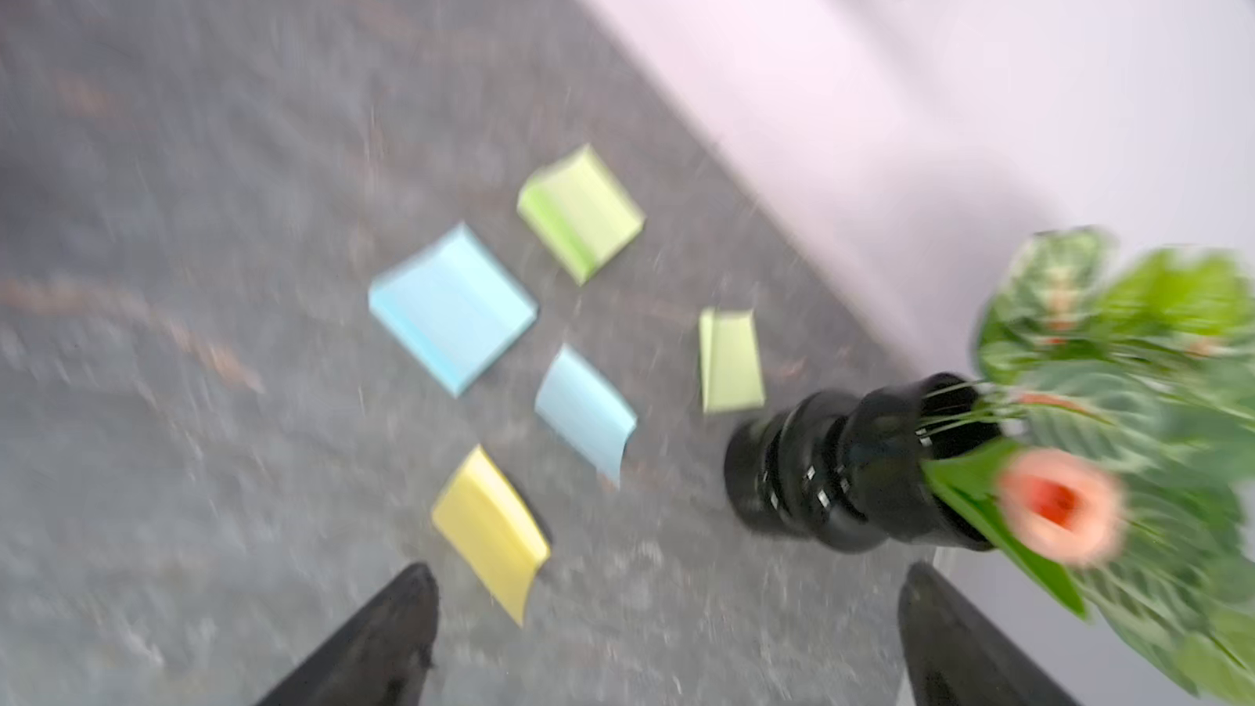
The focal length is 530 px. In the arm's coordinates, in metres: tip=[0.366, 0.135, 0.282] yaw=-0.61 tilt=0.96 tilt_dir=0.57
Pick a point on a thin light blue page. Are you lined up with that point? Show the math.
Thin light blue page: pixel (586, 411)
Going straight down, the gripper lands at: (444, 552)
Offset right in the picture ≈ 0.085 m
Offset up in the picture ≈ 0.088 m
Picture right, in the arm's axes = (cos(yaw), sin(yaw)) = (cos(-0.61), sin(-0.61)) = (0.820, -0.573)
Picture up, in the arm's axes = (-sin(yaw), cos(yaw)) = (0.573, 0.820)
Move = offset right × picture right + offset up × picture up = 0.085 × (0.820, -0.573) + 0.088 × (0.573, 0.820) = (0.120, 0.023) m
Goal = tip + move = (0.366, 0.135) + (0.120, 0.023) = (0.486, 0.158) m
Distance to move = √(0.120² + 0.023²) = 0.122 m
Lined up (within 0.02 m)? 0.122 ≥ 0.02, so no
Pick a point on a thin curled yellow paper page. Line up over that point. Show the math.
Thin curled yellow paper page: pixel (489, 529)
Going straight down, the gripper lands at: (444, 552)
Offset right in the picture ≈ 0.024 m
Offset up in the picture ≈ 0.012 m
Picture right, in the arm's axes = (cos(yaw), sin(yaw)) = (cos(-0.61), sin(-0.61)) = (0.820, -0.573)
Picture up, in the arm's axes = (-sin(yaw), cos(yaw)) = (0.573, 0.820)
Move = offset right × picture right + offset up × picture up = 0.024 × (0.820, -0.573) + 0.012 × (0.573, 0.820) = (0.027, -0.004) m
Goal = tip + move = (0.366, 0.135) + (0.027, -0.004) = (0.393, 0.131) m
Distance to move = √(0.027² + (-0.004)²) = 0.027 m
Already lined up (within 0.02 m)? 0.027 ≥ 0.02, so no
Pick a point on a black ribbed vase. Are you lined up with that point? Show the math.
Black ribbed vase: pixel (834, 467)
Going straight down, the gripper lands at: (444, 552)
Offset right in the picture ≈ 0.218 m
Offset up in the picture ≈ 0.049 m
Picture right, in the arm's axes = (cos(yaw), sin(yaw)) = (cos(-0.61), sin(-0.61)) = (0.820, -0.573)
Picture up, in the arm's axes = (-sin(yaw), cos(yaw)) = (0.573, 0.820)
Move = offset right × picture right + offset up × picture up = 0.218 × (0.820, -0.573) + 0.049 × (0.573, 0.820) = (0.207, -0.085) m
Goal = tip + move = (0.366, 0.135) + (0.207, -0.085) = (0.573, 0.050) m
Distance to move = √(0.207² + (-0.085)²) = 0.224 m
Lined up (within 0.02 m)? 0.224 ≥ 0.02, so no
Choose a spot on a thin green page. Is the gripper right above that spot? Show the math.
Thin green page: pixel (729, 362)
Going straight down, the gripper lands at: (444, 552)
Offset right in the picture ≈ 0.218 m
Offset up in the picture ≈ 0.142 m
Picture right, in the arm's axes = (cos(yaw), sin(yaw)) = (cos(-0.61), sin(-0.61)) = (0.820, -0.573)
Picture up, in the arm's axes = (-sin(yaw), cos(yaw)) = (0.573, 0.820)
Move = offset right × picture right + offset up × picture up = 0.218 × (0.820, -0.573) + 0.142 × (0.573, 0.820) = (0.260, -0.008) m
Goal = tip + move = (0.366, 0.135) + (0.260, -0.008) = (0.626, 0.127) m
Distance to move = √(0.260² + (-0.008)²) = 0.260 m
Lined up (within 0.02 m)? 0.260 ≥ 0.02, so no
